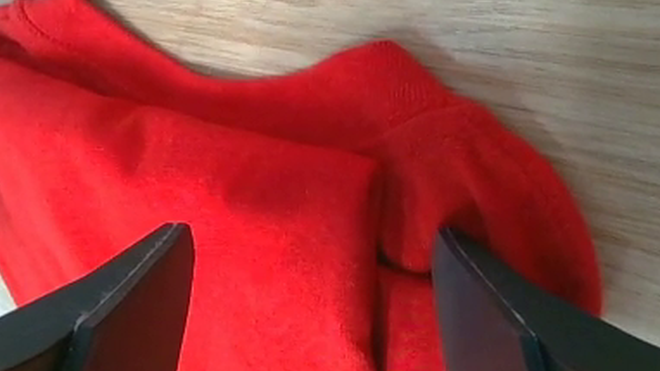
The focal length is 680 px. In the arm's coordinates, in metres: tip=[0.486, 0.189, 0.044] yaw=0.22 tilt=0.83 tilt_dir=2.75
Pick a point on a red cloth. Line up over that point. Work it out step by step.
Red cloth: pixel (315, 180)
Spot straight below the gripper: (312, 237)
Error right in the picture ≈ -0.004 m
Error up in the picture ≈ 0.011 m
Picture right, in the arm's axes = (cos(yaw), sin(yaw)) = (cos(0.22), sin(0.22)) = (0.976, 0.218)
Picture up, in the arm's axes = (-sin(yaw), cos(yaw)) = (-0.218, 0.976)
Move = error right · picture right + error up · picture up = -0.004 · (0.976, 0.218) + 0.011 · (-0.218, 0.976) = (-0.006, 0.010) m
New position = tip + move = (0.486, 0.189) + (-0.006, 0.010) = (0.480, 0.199) m
Distance to move = √((-0.006)² + 0.010²) = 0.012 m
Lined up already (within 0.02 m)? 0.012 < 0.02, so yes
